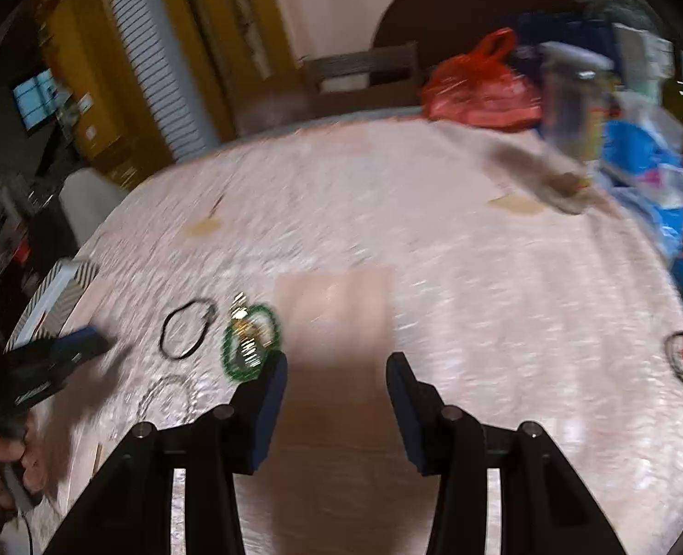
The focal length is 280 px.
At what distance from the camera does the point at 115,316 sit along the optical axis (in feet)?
0.85

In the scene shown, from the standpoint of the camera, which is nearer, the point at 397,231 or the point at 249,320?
the point at 249,320

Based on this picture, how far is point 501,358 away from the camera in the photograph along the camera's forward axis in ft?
0.50

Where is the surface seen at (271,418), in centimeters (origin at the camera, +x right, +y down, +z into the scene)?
(-2.3, 4.7, 8.4)

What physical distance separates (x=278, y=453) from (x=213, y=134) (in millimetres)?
1411

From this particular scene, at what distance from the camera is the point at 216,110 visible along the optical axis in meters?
0.96

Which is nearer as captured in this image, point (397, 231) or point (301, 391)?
point (301, 391)

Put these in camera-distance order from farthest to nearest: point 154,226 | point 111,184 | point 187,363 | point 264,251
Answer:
point 111,184 > point 154,226 > point 264,251 > point 187,363

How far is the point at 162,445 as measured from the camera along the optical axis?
0.199 feet

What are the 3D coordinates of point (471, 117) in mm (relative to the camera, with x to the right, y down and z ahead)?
(222, -273, 386)

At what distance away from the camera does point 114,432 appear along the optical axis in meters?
0.15

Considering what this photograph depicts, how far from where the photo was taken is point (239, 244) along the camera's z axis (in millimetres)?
293

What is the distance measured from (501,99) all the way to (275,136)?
1.528 feet

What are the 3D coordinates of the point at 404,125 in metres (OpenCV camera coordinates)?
(0.115, -0.276, 0.449)

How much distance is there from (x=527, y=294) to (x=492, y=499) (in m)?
0.14

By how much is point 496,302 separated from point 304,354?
14.0 cm

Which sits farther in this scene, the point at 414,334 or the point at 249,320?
the point at 249,320

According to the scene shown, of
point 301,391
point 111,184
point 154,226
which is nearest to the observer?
point 301,391

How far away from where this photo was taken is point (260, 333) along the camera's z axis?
203 mm

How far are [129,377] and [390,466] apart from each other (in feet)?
0.77

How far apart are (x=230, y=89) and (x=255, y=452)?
1268 millimetres

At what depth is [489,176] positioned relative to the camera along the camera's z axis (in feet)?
0.95

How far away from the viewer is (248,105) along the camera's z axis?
92.3 cm
